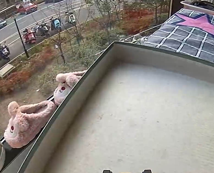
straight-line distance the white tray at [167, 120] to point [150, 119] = 19 mm
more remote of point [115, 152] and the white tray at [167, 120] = the white tray at [167, 120]
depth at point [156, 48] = 247 mm
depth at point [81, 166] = 147 mm
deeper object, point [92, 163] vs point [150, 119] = point [150, 119]
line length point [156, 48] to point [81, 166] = 195 mm
